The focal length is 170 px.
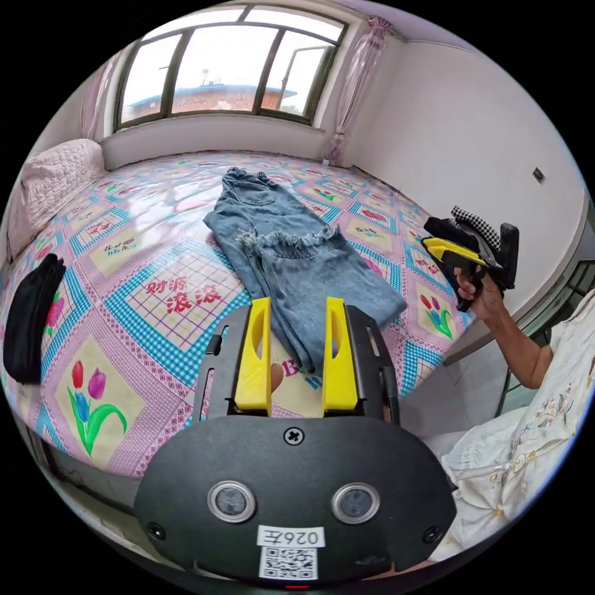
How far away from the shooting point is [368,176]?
5.164 feet

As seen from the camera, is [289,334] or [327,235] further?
[327,235]

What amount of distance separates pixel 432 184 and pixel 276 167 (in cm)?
133.4

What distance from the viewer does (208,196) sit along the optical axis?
0.488 meters

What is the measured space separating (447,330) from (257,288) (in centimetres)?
49.3

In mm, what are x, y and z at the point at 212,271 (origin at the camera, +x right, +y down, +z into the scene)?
(-162, -59, 294)

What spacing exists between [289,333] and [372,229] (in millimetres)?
560

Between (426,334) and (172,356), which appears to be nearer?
(172,356)

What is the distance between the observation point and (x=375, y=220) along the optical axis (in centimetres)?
68.4

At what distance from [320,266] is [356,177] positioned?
167.2 centimetres

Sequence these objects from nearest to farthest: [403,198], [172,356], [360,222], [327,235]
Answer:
[172,356] → [327,235] → [360,222] → [403,198]

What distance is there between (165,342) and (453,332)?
0.651m

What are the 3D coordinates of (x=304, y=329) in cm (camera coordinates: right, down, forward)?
(0.5, 3.6, 23.5)

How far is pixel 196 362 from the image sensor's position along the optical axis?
0.197 metres

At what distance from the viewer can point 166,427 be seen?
0.453 ft

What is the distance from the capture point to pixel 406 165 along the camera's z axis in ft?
3.853

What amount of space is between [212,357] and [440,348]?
0.458m

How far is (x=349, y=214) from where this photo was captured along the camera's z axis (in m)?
0.632

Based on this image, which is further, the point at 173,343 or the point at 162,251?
the point at 162,251

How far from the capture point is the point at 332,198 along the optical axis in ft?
2.377

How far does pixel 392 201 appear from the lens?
1.101m

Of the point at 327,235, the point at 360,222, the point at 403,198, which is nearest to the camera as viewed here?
the point at 327,235

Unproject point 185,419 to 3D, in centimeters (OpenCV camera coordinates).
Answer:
(-13.9, 14.1, 15.4)
